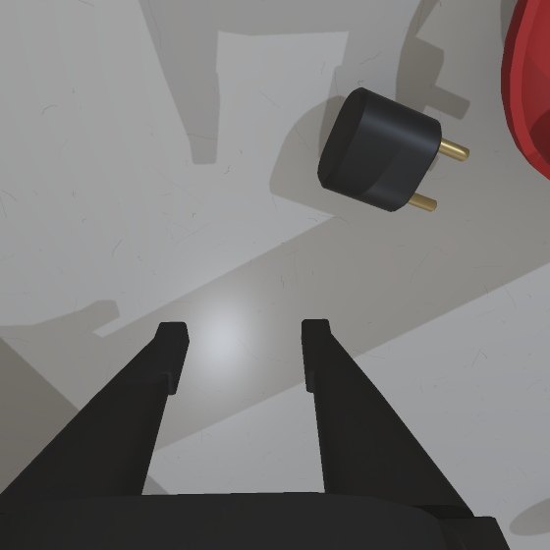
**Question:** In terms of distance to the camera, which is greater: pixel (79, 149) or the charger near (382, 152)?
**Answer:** Pixel (79, 149) is the farther one.

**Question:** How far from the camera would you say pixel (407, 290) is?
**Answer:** Looks like 16.7 cm.

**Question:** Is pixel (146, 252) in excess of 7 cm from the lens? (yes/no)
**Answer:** yes

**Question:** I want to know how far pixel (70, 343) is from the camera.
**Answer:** 17.8 cm or so.

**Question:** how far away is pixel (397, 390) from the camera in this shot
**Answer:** Maybe 20.3 cm.

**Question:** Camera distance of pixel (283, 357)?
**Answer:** 18.7 cm, roughly.

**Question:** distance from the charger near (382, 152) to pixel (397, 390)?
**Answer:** Close to 14.1 cm.

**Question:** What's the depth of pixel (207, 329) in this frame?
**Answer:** I'd estimate 17.6 cm.

